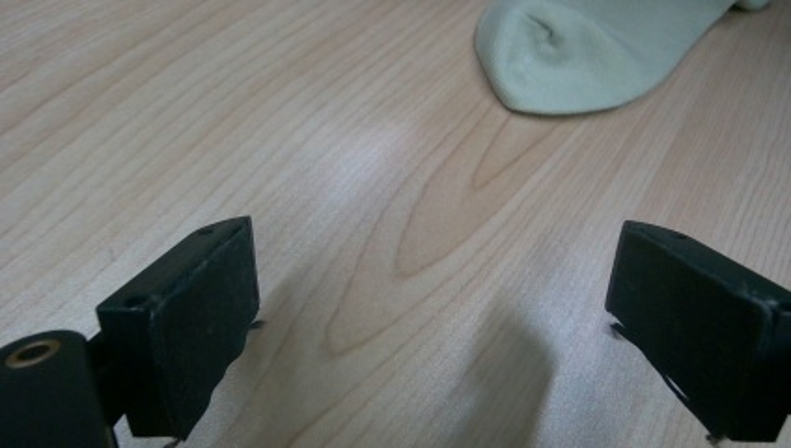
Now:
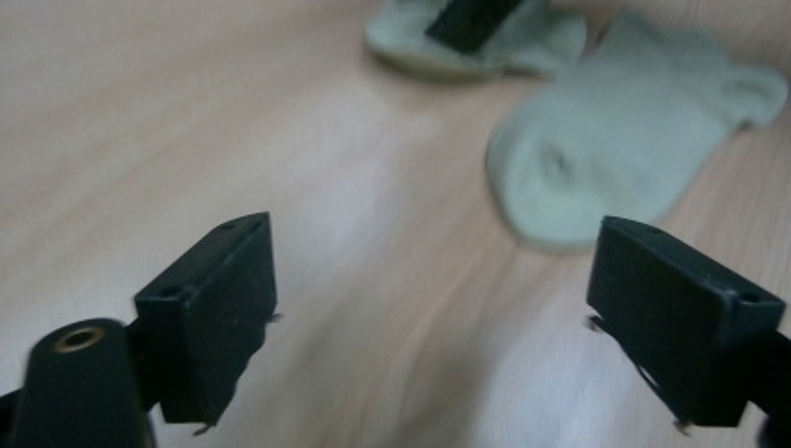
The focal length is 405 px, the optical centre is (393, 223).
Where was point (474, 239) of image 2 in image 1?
[464, 110]
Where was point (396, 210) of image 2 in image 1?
[383, 83]
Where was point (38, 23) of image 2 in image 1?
out of view
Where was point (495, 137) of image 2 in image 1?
[483, 17]
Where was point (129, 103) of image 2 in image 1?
out of view
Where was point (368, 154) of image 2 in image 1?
[352, 32]
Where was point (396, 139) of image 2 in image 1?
[381, 19]
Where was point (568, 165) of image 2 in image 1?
[558, 38]
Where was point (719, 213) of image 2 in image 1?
[711, 88]
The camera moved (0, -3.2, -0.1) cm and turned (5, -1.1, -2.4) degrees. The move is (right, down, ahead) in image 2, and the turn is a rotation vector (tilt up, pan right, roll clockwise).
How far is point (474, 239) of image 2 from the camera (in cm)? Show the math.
Same point in image 1: (464, 110)
Lens distortion: small
With the camera's turn undone = (464, 110) rotated by (-5, 1.1, 2.4) degrees = (474, 150)
Shift in y = 150 − 239 = -89 px
Pixels from centre = 150 − 223 = -73 px
Depth = (focal length × move down − pixels from centre × move ahead) / shift = (405 × (-3.2) − (-73) × (-0.1)) / (-89) = (-1296 − 7.3) / (-89) = -1303.3 / (-89) = 14.6 cm
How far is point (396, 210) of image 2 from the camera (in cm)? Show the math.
Same point in image 1: (383, 83)
Lens distortion: small
With the camera's turn undone = (383, 83) rotated by (-5, 1.1, 2.4) degrees = (396, 121)
Shift in y = 121 − 210 = -89 px
Pixels from centre = 121 − 223 = -102 px
Depth = (focal length × move down − pixels from centre × move ahead) / shift = (405 × (-3.2) − (-102) × (-0.1)) / (-89) = (-1296 − 10.2) / (-89) = -1306.2 / (-89) = 14.7 cm
